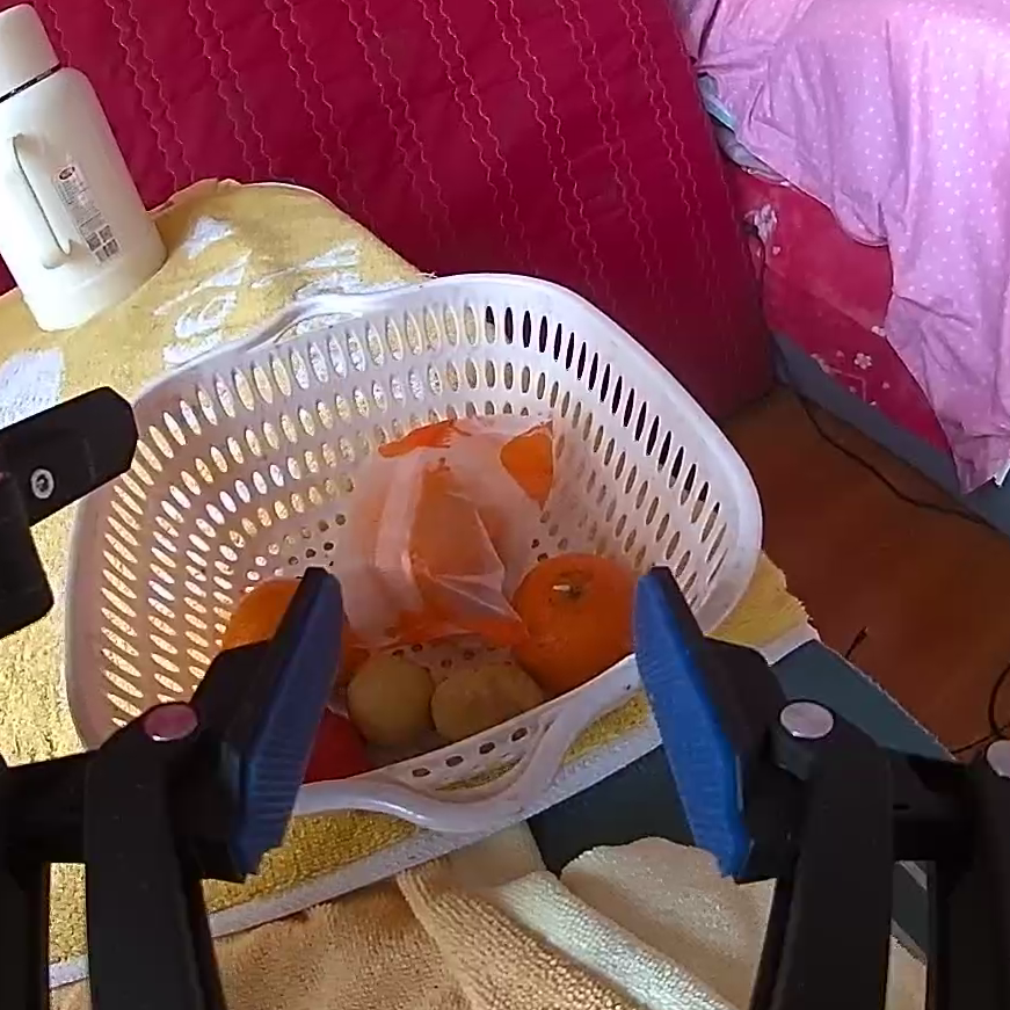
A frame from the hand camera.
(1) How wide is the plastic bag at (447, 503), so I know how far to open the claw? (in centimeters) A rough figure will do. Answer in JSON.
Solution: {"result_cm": 6}
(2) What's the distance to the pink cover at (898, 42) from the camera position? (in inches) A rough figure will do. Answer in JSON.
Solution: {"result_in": 29}
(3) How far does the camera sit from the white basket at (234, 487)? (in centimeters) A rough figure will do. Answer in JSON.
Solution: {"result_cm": 24}
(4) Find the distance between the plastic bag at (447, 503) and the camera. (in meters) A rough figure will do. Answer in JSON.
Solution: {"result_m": 0.19}
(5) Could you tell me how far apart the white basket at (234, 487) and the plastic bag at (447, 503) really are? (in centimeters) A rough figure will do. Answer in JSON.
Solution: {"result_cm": 9}
